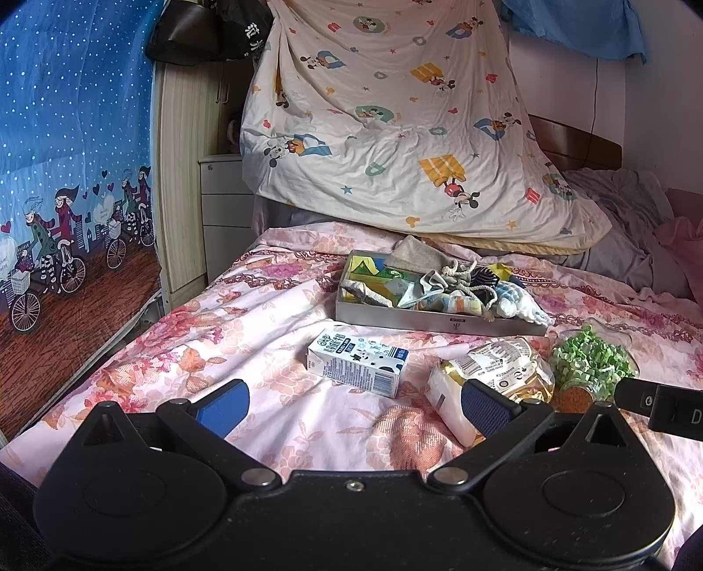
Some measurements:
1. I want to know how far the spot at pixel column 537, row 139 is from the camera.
1260 mm.
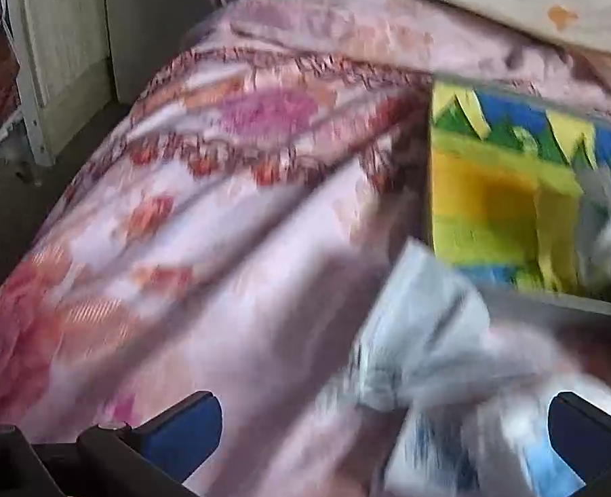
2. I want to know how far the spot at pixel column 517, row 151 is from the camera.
434 mm.
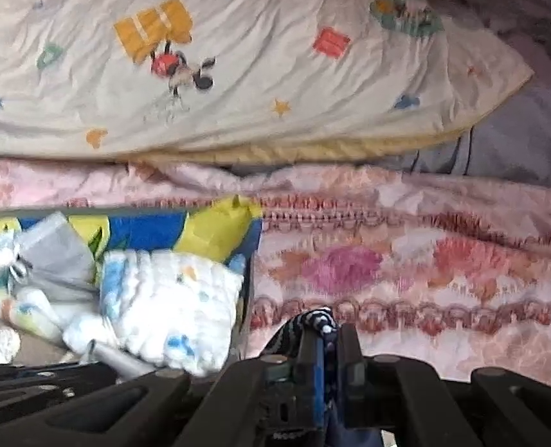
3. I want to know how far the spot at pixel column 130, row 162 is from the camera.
591 mm.
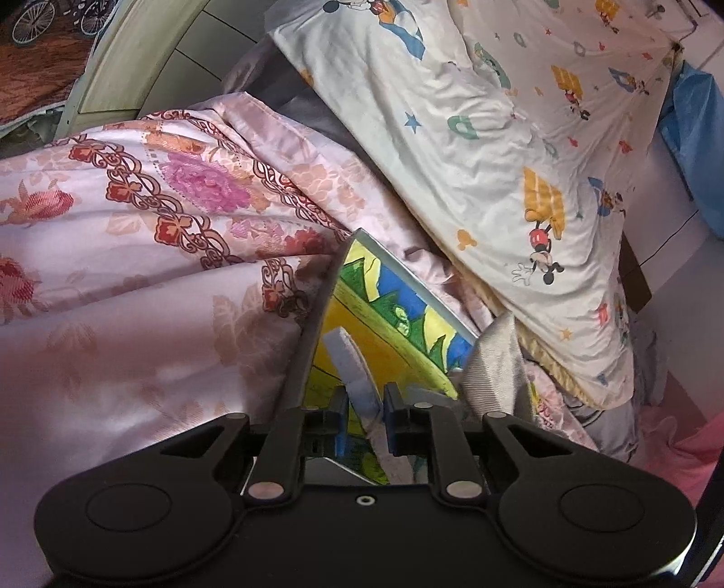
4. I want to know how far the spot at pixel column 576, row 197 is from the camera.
547 mm.
